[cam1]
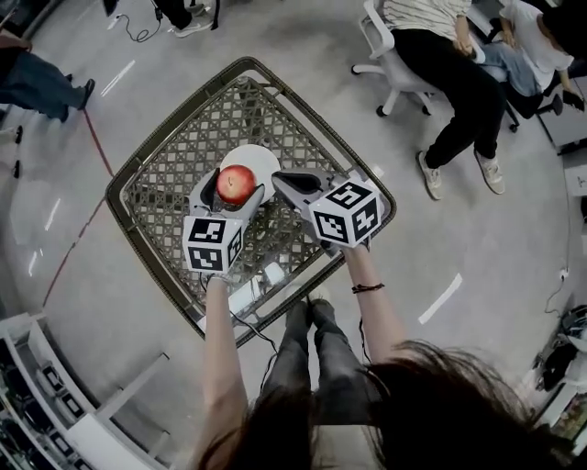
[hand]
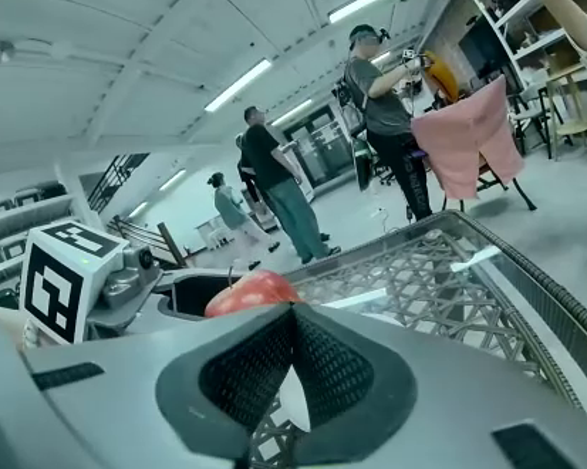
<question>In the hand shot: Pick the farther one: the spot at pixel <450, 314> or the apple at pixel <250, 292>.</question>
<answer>spot at pixel <450, 314></answer>
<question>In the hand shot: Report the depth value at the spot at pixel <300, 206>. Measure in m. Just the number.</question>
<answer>2.22</answer>
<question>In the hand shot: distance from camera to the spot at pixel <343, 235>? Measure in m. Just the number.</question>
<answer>2.70</answer>
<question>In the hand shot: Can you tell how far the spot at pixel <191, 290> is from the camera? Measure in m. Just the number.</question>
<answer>0.20</answer>
